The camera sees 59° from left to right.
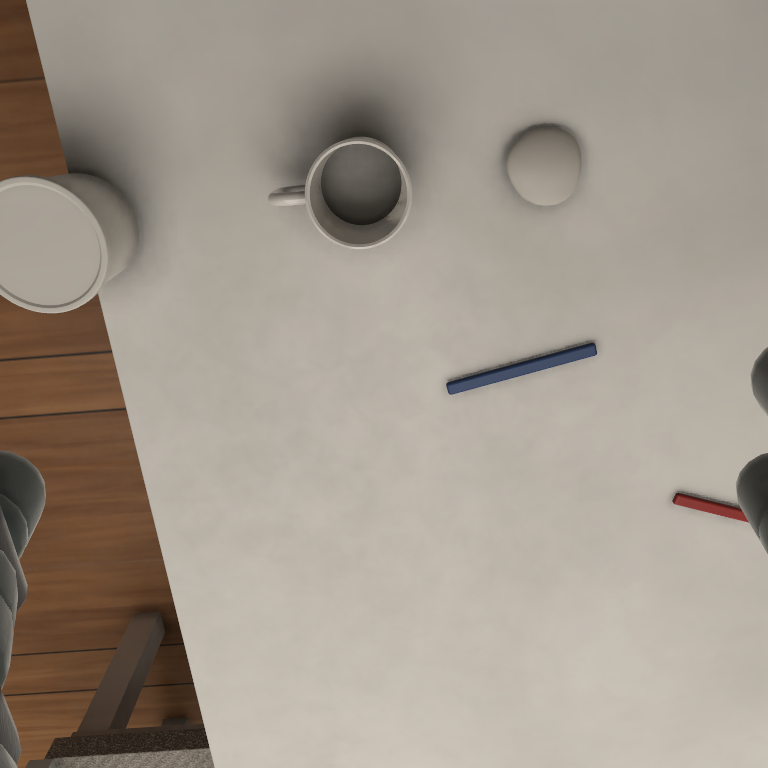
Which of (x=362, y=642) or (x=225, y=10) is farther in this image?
(x=362, y=642)

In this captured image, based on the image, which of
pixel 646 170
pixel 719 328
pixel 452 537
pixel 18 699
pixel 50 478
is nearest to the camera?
pixel 646 170

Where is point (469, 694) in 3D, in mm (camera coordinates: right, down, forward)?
(112, 408, 886)

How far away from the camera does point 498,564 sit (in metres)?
0.808

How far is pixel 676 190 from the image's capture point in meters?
0.645

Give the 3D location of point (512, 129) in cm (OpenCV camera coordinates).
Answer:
(11.9, -23.5, 62.3)

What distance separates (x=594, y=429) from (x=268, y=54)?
499mm

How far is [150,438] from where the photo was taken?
74.1 cm

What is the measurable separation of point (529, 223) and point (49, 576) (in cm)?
161.2

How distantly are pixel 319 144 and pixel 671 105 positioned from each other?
325mm

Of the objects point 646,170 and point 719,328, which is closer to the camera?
point 646,170

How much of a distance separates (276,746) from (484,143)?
812 millimetres

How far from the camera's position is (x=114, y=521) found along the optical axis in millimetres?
1674

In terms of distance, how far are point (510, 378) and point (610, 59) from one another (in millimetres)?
311

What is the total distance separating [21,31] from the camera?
126.4cm

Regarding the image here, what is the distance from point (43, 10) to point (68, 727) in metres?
1.980

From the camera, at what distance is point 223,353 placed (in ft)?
2.310

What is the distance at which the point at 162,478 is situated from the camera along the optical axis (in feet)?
2.494

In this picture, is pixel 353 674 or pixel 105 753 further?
pixel 105 753

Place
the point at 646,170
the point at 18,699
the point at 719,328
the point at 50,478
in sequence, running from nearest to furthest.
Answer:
the point at 646,170, the point at 719,328, the point at 50,478, the point at 18,699

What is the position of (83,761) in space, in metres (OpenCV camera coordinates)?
(-0.607, 0.762, 1.360)

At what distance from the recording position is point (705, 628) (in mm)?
847

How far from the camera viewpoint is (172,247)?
0.662 m
